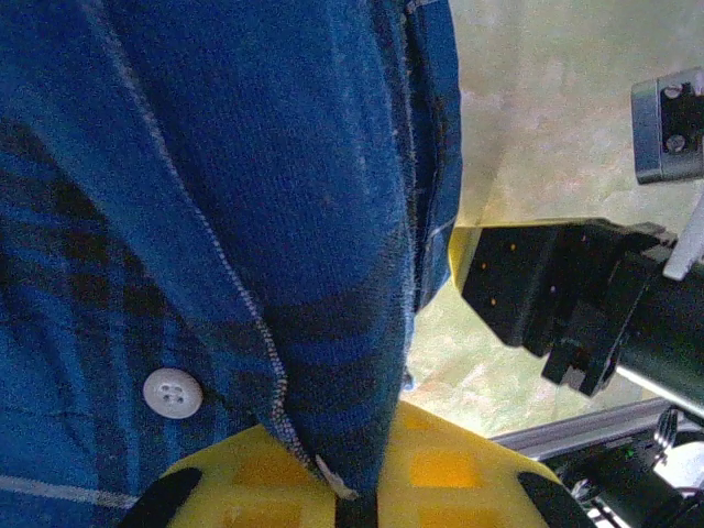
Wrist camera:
Question: What's the depth of the point at (468,277) in this frame? No need to be exact.
Answer: The point at (468,277) sits about 0.21 m away.

Question: Depth reading at the point at (495,393)? No need to be exact.
Answer: 0.34 m or so.

Question: Could you estimate how far the point at (600,461) is from the camera? No need to be exact.
Answer: It's about 0.45 m away.

Question: which one closer to camera, the point at (491,102) or the point at (359,193)?
Answer: That's the point at (359,193).

Question: which one is more distant the point at (519,290) or the point at (617,84)
Answer: My answer is the point at (617,84).

Question: Using depth, how far is the point at (519,290) from the point at (600,461)? No need to be exact.
Answer: The distance is about 0.38 m.

